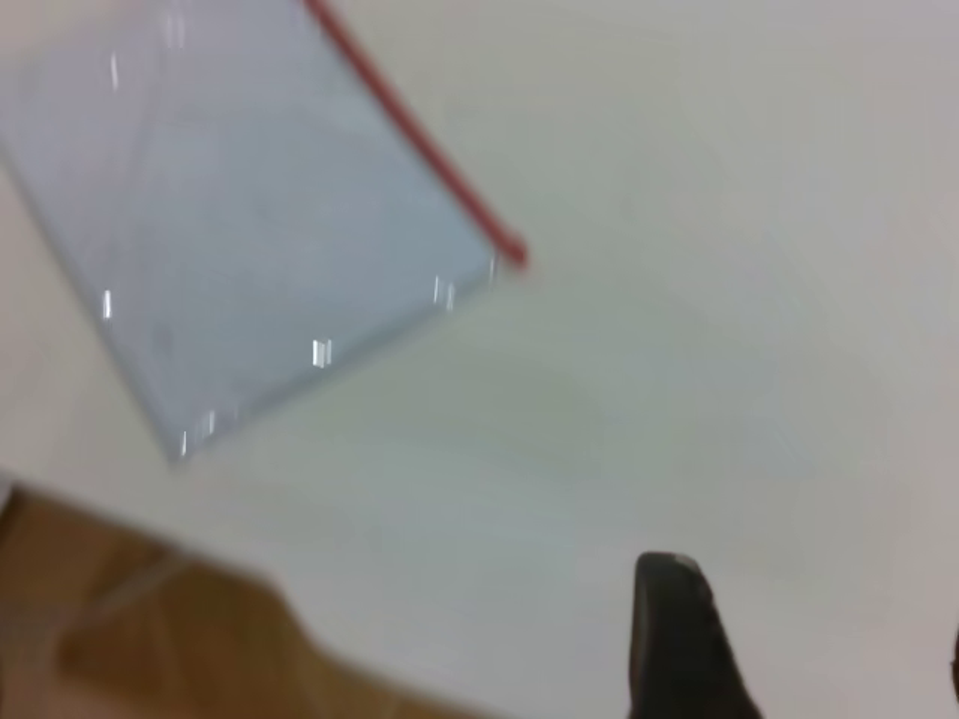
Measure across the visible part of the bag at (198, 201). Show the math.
Physical size ≈ 23.3 cm
Edges: (67, 276), (391, 94)
Size in the image = √((391 − 67)² + (276 − 94)²) = 372 px
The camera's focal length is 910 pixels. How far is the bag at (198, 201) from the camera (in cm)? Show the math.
Distance from the camera = focal length × physical size ÷ size in the image = 910 × 23.3 ÷ 372 = 57.0 cm
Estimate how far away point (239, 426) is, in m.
0.508
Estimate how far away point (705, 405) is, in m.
0.517
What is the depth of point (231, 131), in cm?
59.0
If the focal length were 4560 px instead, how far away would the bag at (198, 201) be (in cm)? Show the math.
Distance from the camera = focal length × physical size ÷ size in the image = 4560 × 23.3 ÷ 372 = 285.6 cm
